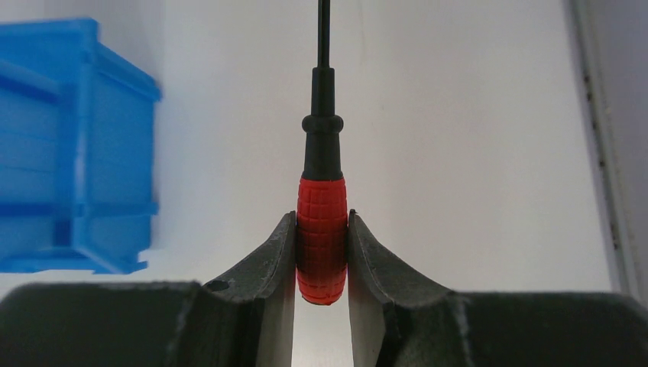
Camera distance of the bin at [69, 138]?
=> Close to 0.404 metres.
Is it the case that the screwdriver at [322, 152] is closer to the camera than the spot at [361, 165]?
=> yep
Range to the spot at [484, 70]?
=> The camera is 0.363 metres from the spot at [484, 70].
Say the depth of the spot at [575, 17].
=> About 0.377 metres from the camera.
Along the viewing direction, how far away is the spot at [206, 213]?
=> I'd estimate 0.382 metres.
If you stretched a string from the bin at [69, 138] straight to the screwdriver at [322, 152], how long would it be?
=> 0.423 metres
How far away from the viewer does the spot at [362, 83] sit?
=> 0.375 metres, roughly.
